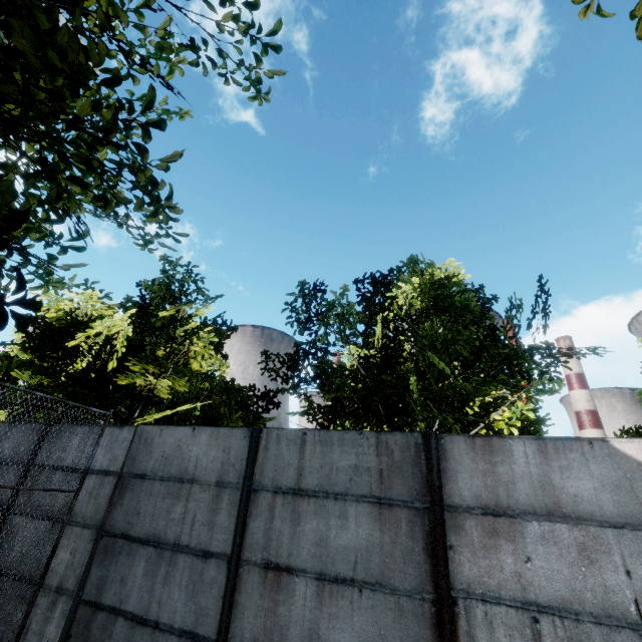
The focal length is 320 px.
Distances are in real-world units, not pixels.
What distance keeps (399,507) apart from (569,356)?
4990mm

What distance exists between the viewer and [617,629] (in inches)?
129

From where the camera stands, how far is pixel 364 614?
13.0ft

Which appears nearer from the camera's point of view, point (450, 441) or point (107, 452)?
point (450, 441)

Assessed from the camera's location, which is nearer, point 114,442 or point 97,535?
point 97,535

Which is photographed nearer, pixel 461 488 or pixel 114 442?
pixel 461 488

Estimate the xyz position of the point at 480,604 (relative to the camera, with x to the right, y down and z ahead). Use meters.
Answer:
(1.85, 3.28, 3.71)

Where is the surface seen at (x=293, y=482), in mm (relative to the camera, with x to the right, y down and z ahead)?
(-428, 2498, 4980)

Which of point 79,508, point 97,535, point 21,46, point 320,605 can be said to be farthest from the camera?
point 79,508

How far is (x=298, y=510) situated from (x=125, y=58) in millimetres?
5823

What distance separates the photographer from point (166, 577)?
500cm

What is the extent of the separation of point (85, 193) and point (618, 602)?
6495mm

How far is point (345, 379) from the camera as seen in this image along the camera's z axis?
30.6 feet

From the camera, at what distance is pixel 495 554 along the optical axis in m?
3.88

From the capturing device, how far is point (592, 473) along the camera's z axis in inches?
155

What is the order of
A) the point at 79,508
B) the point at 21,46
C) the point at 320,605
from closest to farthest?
the point at 21,46, the point at 320,605, the point at 79,508

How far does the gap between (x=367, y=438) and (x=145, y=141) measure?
453cm

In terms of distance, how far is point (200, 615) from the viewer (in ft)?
15.1

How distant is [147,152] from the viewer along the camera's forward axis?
2.73 m

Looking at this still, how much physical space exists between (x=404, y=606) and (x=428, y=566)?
1.75ft

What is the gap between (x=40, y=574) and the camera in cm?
583

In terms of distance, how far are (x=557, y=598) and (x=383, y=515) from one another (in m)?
1.98

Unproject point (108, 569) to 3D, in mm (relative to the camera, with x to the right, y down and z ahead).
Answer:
(-3553, 4157, 5375)
